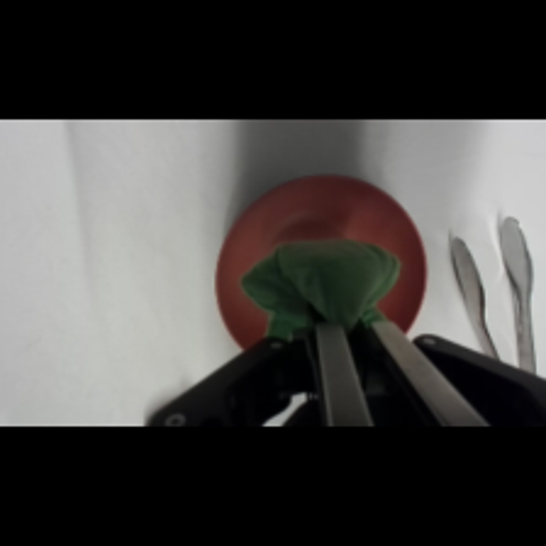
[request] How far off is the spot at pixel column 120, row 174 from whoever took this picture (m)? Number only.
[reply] 0.270
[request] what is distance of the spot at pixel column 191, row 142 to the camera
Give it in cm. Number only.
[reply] 26.6
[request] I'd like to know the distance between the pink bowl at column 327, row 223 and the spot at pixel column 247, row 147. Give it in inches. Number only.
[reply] 4.0
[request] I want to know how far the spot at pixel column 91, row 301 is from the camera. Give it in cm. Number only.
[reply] 29.9
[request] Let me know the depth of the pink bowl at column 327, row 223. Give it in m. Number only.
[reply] 0.269
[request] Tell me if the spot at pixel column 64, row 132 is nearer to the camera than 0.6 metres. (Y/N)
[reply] Y
